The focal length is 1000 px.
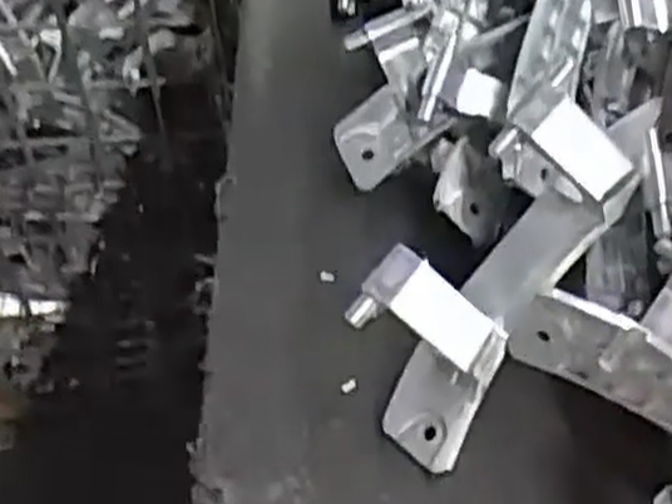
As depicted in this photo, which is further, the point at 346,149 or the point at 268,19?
the point at 268,19

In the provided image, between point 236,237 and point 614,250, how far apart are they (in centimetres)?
15.4

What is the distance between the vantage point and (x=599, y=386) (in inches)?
12.56

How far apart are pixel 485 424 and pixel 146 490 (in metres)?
0.793

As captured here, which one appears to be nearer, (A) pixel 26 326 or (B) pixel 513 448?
(B) pixel 513 448

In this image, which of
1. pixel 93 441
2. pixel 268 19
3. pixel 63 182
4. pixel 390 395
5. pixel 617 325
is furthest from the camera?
pixel 93 441

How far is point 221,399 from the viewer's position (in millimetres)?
370

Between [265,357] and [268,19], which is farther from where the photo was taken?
[268,19]

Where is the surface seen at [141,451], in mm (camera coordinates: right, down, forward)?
(-192, 202, 1048)

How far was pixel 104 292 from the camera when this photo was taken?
89.4cm

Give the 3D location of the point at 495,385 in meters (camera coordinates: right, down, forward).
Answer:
(0.055, 0.046, 0.342)

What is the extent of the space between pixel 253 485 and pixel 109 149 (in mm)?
473

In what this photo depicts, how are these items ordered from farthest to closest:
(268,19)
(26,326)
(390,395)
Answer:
(26,326) > (268,19) > (390,395)

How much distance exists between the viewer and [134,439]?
103.9cm

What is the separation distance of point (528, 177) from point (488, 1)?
0.118 metres

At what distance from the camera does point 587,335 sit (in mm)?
317

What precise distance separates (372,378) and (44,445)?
776mm

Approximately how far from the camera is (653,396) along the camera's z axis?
31.0cm

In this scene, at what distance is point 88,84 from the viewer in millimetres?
733

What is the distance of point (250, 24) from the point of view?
586 mm

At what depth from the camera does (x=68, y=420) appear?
1.043 metres

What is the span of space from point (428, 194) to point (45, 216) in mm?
482

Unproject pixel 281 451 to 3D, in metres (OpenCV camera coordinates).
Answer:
(-0.018, 0.069, 0.353)
